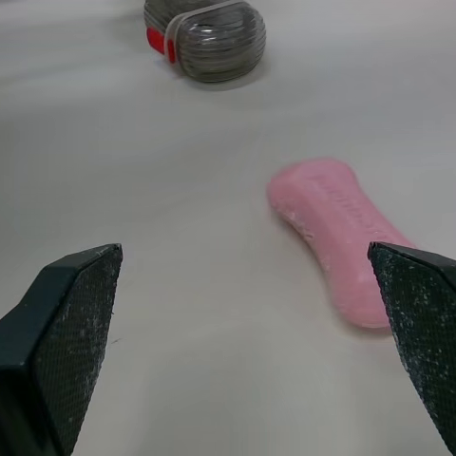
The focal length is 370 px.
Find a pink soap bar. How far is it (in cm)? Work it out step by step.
Pixel: (318, 195)
Endpoints: (317, 259), (384, 216)
Size in the image = √((384 - 317)² + (259 - 216)²) = 80 px
Real size ≈ 3.6 cm
Depth = focal length · real size / size in the image = 370 · 3.6 / 80 = 16.6 cm
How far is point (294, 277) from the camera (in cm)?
16.3
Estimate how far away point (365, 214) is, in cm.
16.8
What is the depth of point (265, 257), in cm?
17.2
